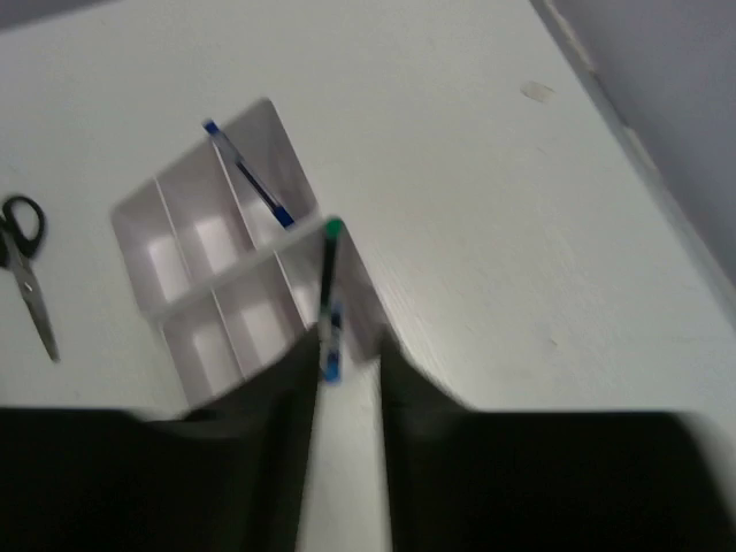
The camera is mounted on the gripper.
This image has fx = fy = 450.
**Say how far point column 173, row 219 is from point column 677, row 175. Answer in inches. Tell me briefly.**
The estimated distance from point column 677, row 175 to point column 173, row 219 is 19.1 in.

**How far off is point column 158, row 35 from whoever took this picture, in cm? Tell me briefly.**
The camera sees point column 158, row 35 at a depth of 46.0 cm.

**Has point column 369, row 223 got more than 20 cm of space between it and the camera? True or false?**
true

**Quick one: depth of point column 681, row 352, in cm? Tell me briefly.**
Point column 681, row 352 has a depth from the camera of 41.3 cm.

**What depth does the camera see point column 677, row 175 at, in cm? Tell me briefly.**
The camera sees point column 677, row 175 at a depth of 45.2 cm.

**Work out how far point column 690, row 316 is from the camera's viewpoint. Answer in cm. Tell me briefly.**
The camera is separated from point column 690, row 316 by 42.3 cm.

